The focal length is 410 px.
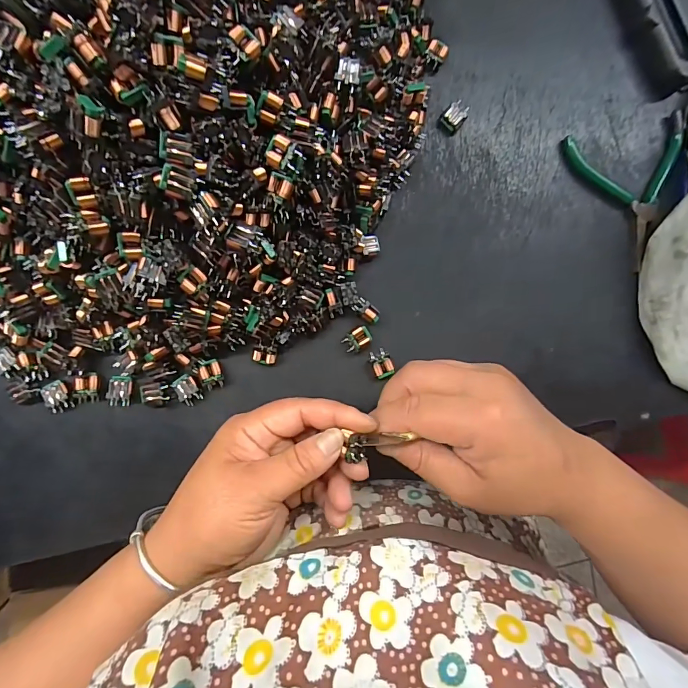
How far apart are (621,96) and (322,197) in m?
0.262

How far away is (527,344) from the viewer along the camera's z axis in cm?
31.1

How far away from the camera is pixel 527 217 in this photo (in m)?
0.311

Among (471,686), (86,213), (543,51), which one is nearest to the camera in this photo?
(471,686)

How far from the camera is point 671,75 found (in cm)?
30.8

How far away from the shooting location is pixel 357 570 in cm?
18.3

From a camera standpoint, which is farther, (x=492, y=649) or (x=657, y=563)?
(x=657, y=563)

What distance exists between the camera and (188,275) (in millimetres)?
230

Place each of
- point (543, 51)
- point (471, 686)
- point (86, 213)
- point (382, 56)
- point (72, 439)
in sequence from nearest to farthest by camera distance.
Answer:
point (471, 686) < point (86, 213) < point (382, 56) < point (72, 439) < point (543, 51)

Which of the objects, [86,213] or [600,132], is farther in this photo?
[600,132]

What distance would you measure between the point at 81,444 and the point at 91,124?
0.199 meters

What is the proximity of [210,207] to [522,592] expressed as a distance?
0.230m

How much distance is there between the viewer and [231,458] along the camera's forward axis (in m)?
0.213

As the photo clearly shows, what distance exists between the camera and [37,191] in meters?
0.202

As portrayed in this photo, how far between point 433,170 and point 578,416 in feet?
0.723

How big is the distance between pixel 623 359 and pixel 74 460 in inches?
16.00

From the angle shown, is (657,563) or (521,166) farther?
(521,166)

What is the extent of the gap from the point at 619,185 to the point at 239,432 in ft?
1.098

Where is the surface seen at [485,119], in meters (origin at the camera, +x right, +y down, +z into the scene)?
(0.106, -0.169, 0.307)

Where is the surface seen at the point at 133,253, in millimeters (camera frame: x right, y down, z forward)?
(-113, -49, 220)

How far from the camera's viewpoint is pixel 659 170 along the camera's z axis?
0.317m

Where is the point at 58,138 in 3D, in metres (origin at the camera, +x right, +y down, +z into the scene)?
(-0.132, -0.095, 0.189)

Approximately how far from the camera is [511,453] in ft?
0.645
